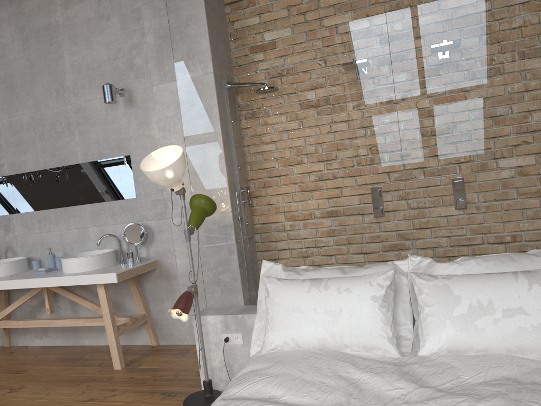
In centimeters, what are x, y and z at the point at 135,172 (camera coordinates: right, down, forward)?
(-117, -26, 409)

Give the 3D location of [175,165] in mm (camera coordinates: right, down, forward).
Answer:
(-525, -207, 2591)

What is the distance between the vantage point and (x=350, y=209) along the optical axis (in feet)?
9.42

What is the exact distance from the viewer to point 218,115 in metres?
3.11

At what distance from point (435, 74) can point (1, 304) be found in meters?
4.45

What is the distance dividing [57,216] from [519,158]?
3844mm

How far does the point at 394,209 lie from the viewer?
2.79m

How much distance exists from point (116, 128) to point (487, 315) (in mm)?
3288

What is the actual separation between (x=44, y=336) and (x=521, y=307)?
13.9 feet

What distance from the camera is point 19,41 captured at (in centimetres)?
440

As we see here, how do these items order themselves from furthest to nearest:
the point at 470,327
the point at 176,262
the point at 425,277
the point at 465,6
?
the point at 176,262 > the point at 465,6 > the point at 425,277 > the point at 470,327

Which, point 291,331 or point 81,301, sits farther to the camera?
point 81,301

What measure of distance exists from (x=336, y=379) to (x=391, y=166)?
51.5 inches

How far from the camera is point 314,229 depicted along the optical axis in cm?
296

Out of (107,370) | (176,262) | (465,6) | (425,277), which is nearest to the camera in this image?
(425,277)

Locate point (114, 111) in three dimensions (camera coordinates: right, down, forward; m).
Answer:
(-1.37, -0.80, 4.11)

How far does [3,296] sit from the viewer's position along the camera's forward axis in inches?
181

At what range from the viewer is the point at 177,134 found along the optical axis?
3.93 metres

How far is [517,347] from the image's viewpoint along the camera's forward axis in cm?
203

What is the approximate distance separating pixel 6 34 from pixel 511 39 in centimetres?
431

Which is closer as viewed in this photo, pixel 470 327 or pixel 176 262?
pixel 470 327

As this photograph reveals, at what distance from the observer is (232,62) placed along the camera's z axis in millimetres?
3046

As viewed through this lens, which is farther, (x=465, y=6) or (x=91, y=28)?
(x=91, y=28)
